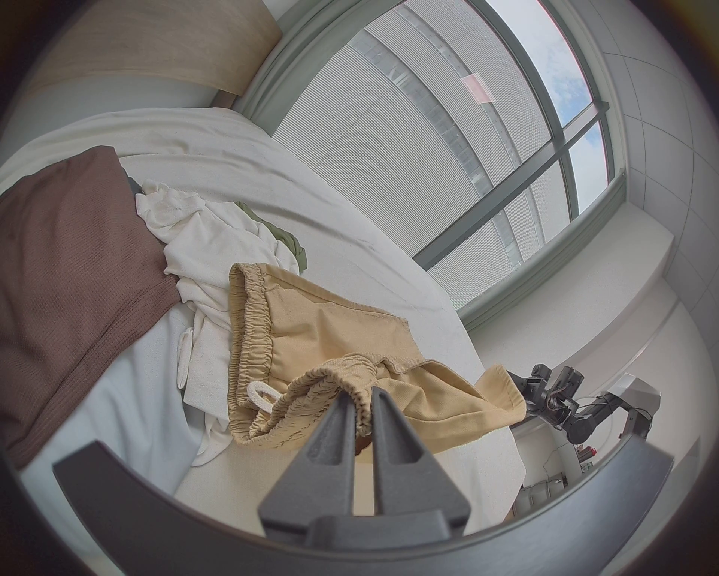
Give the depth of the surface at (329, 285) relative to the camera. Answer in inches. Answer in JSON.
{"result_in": 15.7}
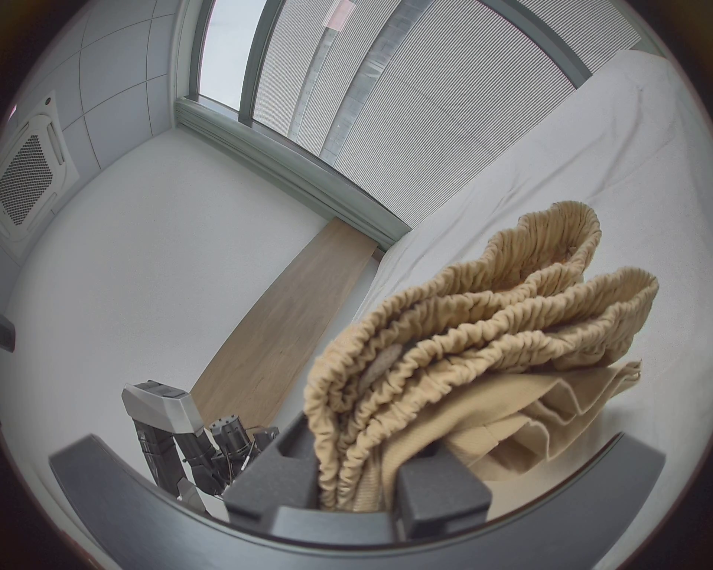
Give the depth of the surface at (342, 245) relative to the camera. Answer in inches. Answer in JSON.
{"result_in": 51.3}
